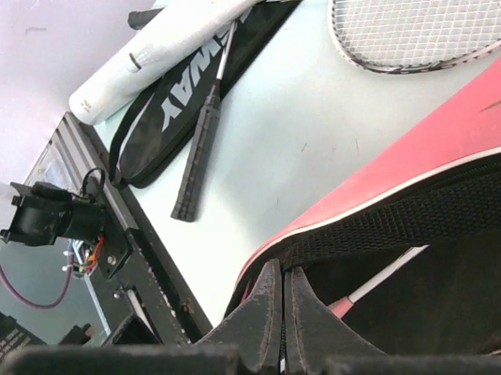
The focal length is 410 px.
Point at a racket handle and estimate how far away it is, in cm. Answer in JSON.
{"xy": [186, 205], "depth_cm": 53.7}
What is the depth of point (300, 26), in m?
0.513
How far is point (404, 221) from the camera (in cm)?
14.5
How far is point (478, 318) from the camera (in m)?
0.351
